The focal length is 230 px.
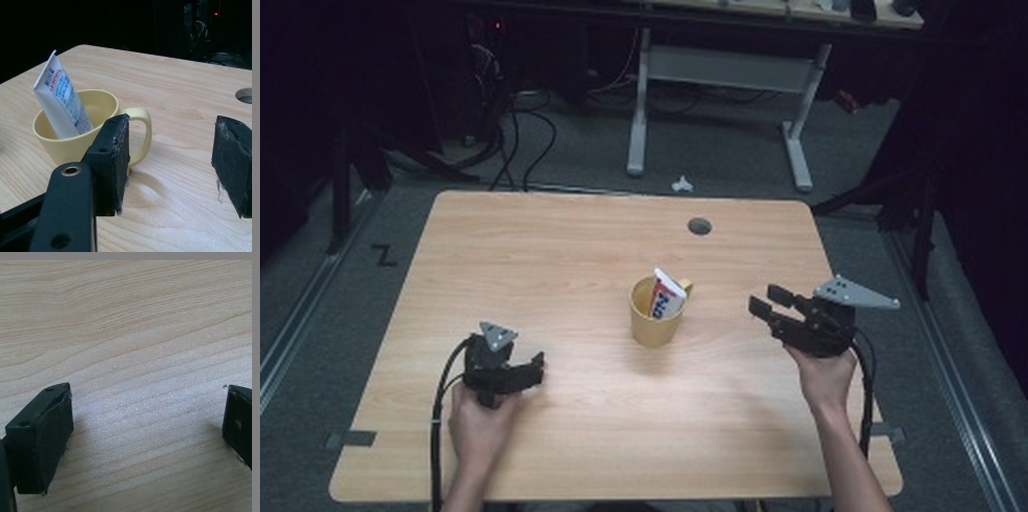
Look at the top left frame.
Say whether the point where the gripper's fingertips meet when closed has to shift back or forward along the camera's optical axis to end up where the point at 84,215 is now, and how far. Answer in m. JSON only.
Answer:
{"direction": "back", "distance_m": 0.056}

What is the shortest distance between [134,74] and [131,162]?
27.4cm

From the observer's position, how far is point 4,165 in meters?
0.357

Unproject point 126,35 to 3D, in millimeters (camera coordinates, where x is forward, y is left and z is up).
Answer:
(1528, -7, 606)

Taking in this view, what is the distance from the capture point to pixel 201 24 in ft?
5.595

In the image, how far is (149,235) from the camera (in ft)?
0.735

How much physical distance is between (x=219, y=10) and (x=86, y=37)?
1191 mm

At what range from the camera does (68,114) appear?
197 millimetres

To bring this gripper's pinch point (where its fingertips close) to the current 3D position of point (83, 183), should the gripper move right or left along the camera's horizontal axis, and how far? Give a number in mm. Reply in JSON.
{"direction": "left", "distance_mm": 34}

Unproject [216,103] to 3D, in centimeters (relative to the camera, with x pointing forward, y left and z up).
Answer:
(36.0, -14.9, 3.7)

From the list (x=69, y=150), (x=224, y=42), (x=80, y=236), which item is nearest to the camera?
(x=80, y=236)

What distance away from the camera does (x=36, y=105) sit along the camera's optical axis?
0.479m

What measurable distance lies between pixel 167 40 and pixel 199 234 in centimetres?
141.4

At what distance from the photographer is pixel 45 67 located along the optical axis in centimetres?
18.9

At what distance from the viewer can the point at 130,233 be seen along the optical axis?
231 millimetres

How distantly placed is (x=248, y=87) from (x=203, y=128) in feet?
0.439

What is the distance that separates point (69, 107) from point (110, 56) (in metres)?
0.439

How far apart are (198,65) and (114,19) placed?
3.660 feet

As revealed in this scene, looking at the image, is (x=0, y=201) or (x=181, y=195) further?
(x=0, y=201)

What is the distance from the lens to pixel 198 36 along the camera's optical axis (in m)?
1.707

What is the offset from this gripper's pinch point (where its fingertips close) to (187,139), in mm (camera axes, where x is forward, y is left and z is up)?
(202, -64, -12)

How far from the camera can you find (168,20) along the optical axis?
138.7cm

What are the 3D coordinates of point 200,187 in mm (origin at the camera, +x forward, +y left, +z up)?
(250, -85, -69)

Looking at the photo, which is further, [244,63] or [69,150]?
[244,63]

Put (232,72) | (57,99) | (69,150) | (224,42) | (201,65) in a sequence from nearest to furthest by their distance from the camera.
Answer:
(57,99), (69,150), (232,72), (201,65), (224,42)

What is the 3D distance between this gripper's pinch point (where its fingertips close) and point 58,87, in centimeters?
12.2

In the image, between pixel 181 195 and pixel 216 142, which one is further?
pixel 181 195
